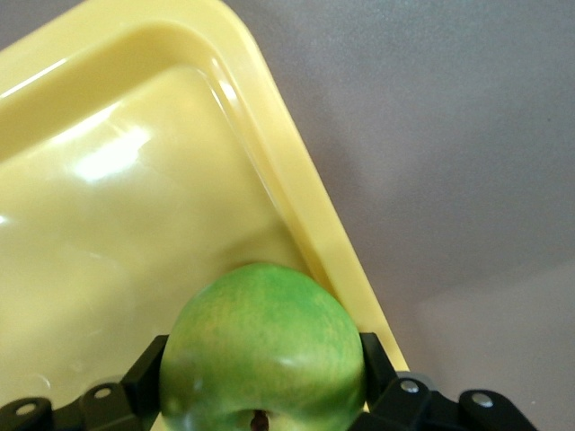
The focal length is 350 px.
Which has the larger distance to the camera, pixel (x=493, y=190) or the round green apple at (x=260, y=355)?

Pixel (x=493, y=190).

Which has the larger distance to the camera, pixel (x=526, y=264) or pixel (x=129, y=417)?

Pixel (x=526, y=264).

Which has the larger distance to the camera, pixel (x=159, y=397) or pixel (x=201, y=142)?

Pixel (x=201, y=142).

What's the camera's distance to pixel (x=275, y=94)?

4.7 inches.

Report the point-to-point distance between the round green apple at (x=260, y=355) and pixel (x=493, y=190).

5.3 inches.

